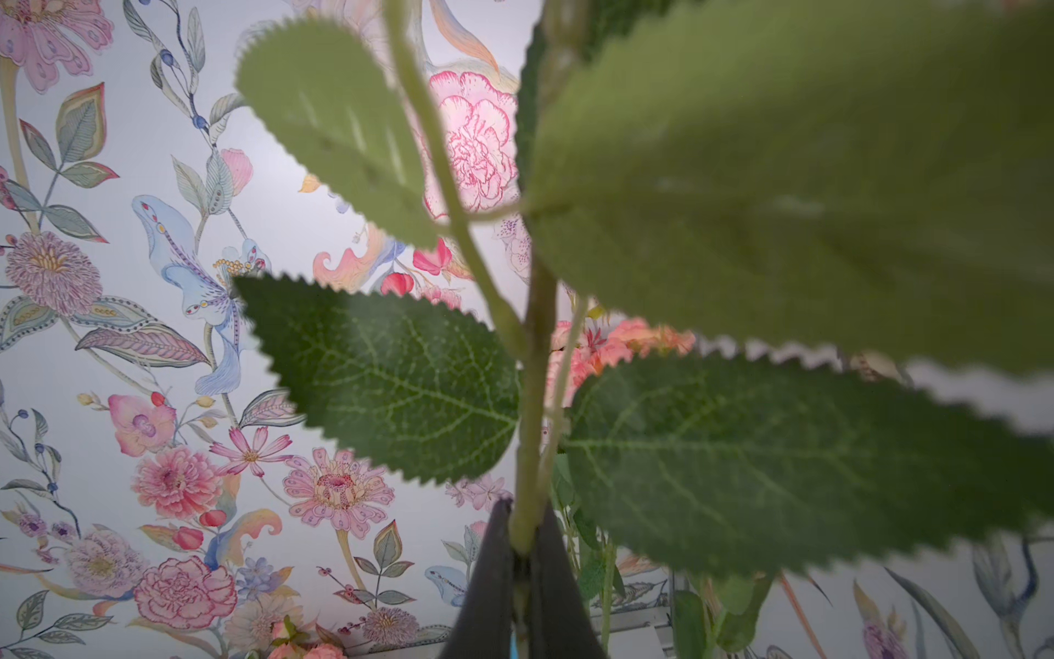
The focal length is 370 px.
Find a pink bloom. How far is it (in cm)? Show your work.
Location: (184, 596)
Edges: (135, 599), (234, 588)
Span in the image = √((234 - 135)² + (599 - 588)²) = 100 px
Actual span ≈ 15.1 cm
Distance from the camera = focal length · actual span / span in the image = 370 · 15.1 / 100 = 55.9 cm
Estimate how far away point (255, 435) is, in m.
0.496
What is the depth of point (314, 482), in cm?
51.8
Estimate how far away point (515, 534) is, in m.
0.078
